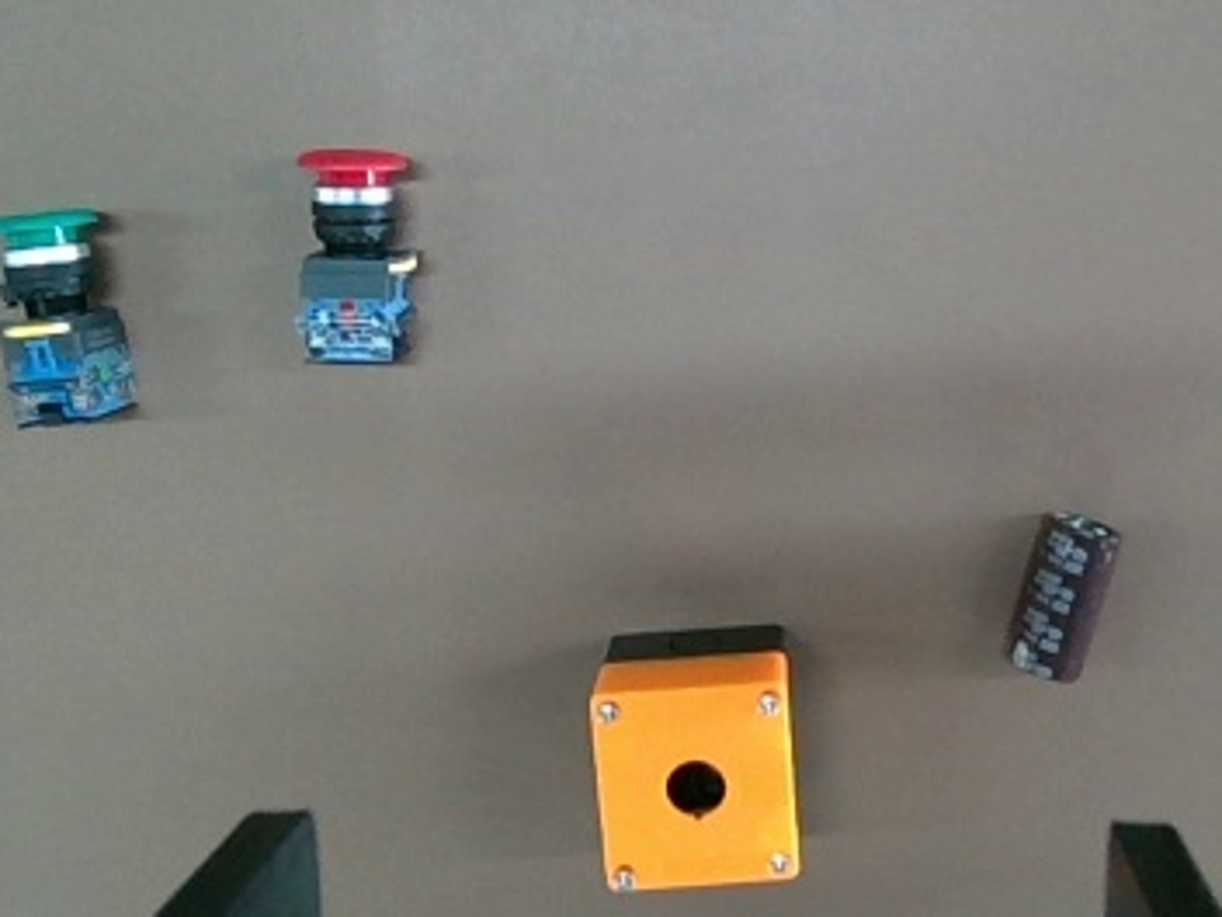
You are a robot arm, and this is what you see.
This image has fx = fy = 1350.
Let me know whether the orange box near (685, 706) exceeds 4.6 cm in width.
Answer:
Yes.
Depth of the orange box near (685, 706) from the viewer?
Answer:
I'd say 48.9 cm.
